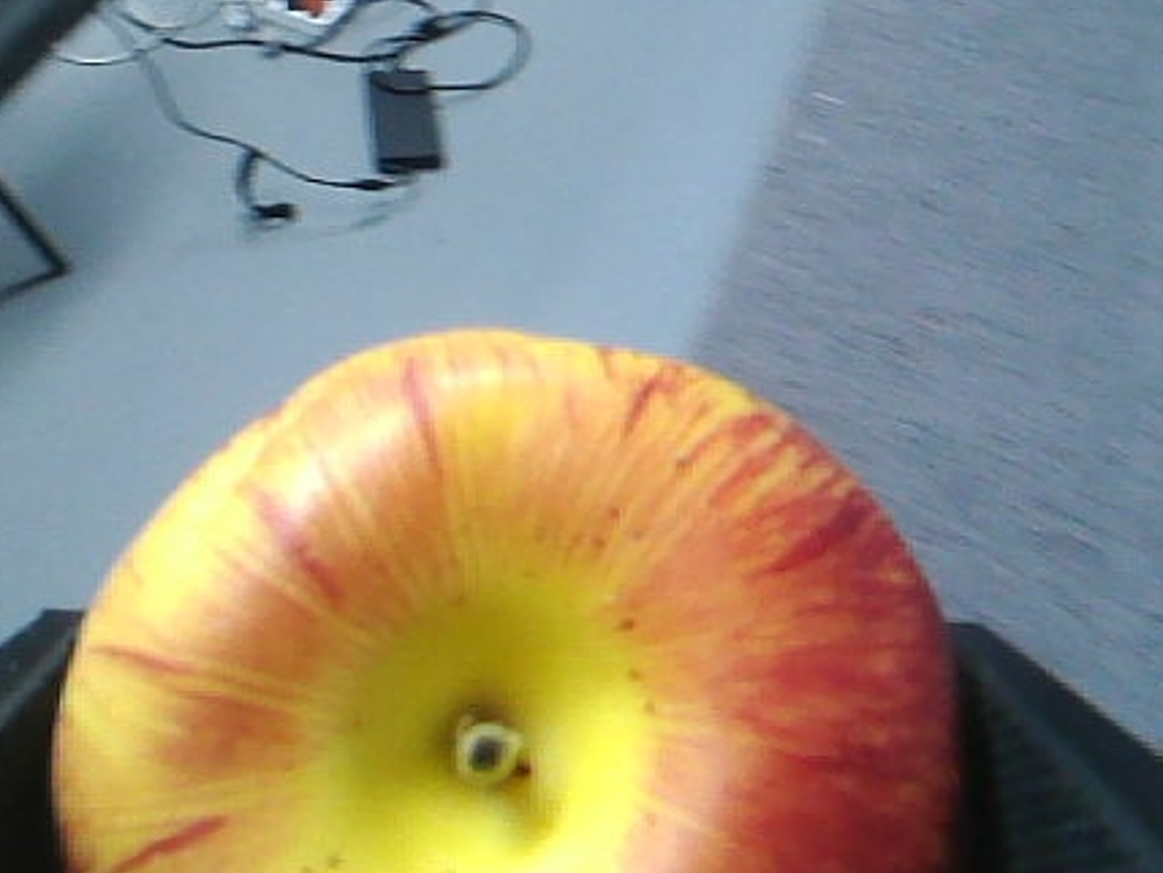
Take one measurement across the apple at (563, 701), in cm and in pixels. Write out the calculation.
True size ≈ 6.4 cm
Edge pixels: (63, 701), (952, 701)
Size in pixels = 952 − 63 = 889 px
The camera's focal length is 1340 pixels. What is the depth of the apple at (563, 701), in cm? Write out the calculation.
Distance from the camera = focal length × true size ÷ size in pixels = 1340 × 6.4 ÷ 889 = 9.6 cm
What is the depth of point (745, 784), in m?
0.09
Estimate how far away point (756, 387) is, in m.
0.53
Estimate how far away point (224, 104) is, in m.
2.02
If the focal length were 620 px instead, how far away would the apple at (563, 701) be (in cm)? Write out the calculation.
Distance from the camera = focal length × true size ÷ size in pixels = 620 × 6.4 ÷ 889 = 4.5 cm
